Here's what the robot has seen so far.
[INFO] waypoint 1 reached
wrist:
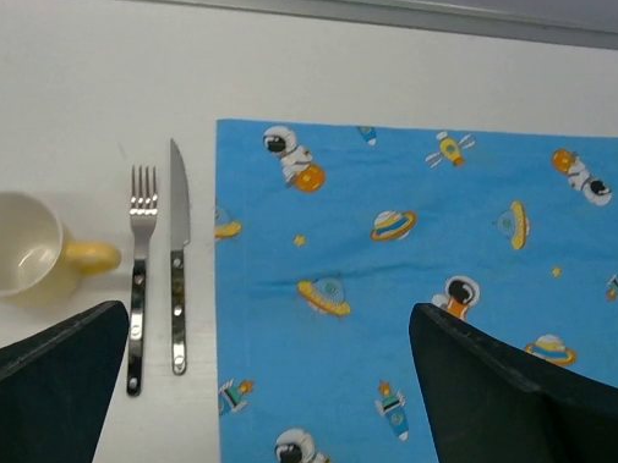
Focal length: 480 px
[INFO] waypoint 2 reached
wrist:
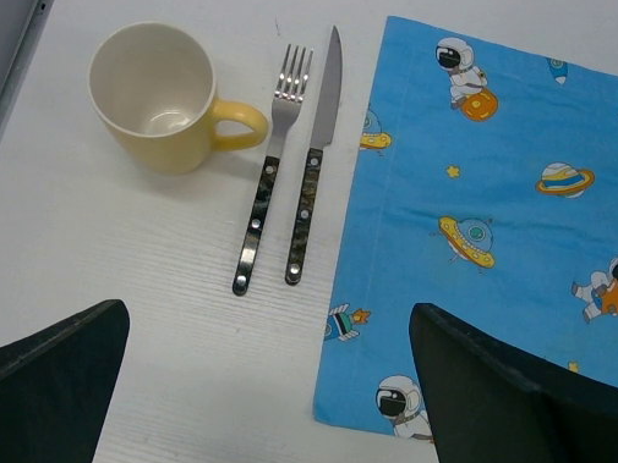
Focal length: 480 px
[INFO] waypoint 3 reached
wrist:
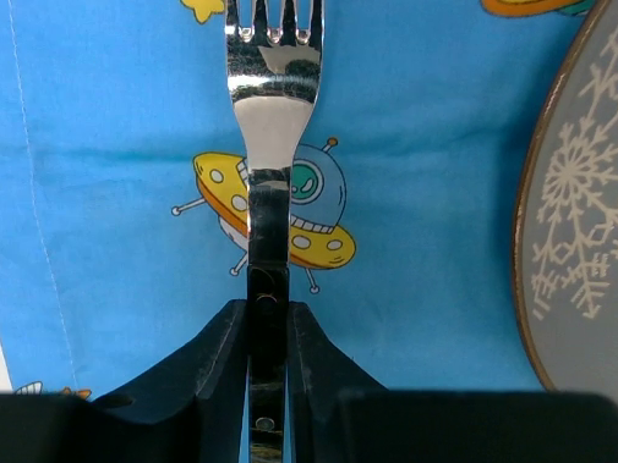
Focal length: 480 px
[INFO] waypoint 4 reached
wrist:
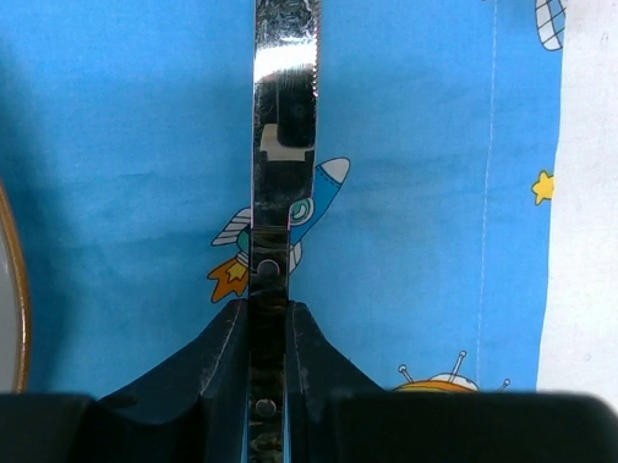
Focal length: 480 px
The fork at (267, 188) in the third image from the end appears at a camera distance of 38.8 cm.
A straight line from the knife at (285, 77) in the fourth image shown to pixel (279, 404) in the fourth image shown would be 9.6 cm long.
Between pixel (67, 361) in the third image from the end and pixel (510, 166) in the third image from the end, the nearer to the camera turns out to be pixel (67, 361) in the third image from the end.
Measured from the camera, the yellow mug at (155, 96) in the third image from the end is 37.5 cm away.
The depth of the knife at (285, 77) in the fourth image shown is 11.9 cm.
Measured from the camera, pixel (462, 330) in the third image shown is 16.6 cm away.
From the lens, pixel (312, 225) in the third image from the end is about 39.5 cm away.
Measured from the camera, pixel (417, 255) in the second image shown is 40.0 cm away.
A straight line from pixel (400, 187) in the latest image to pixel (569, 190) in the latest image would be 7.3 cm long.
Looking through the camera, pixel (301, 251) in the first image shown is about 47.3 cm away.
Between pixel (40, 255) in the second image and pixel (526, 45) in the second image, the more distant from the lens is pixel (526, 45) in the second image.
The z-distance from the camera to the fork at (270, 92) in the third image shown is 12.1 cm.
